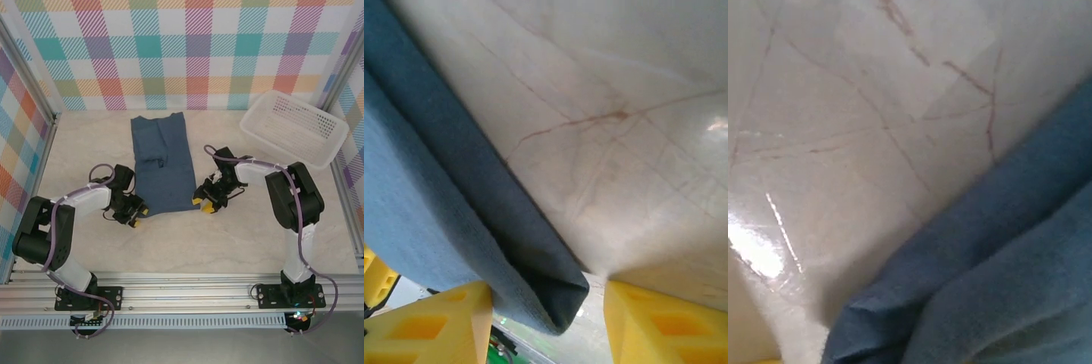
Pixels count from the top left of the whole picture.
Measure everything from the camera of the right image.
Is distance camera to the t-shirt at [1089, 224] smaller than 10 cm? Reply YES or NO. YES
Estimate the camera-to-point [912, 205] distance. roughly 7.5 cm
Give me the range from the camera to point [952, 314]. roughly 7.6 cm
